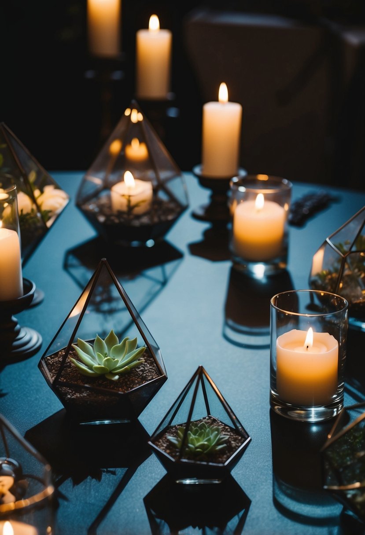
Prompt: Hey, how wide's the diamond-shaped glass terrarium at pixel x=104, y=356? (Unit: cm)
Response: 16.8 centimetres

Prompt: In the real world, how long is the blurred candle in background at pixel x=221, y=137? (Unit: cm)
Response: 15.1 centimetres

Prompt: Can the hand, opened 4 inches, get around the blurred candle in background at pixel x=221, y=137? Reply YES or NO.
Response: YES

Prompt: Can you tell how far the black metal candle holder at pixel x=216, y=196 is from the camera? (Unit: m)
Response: 1.665 metres

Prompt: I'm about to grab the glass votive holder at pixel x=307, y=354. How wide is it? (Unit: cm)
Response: 7.8 centimetres

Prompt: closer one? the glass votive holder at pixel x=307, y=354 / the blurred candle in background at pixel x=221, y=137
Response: the glass votive holder

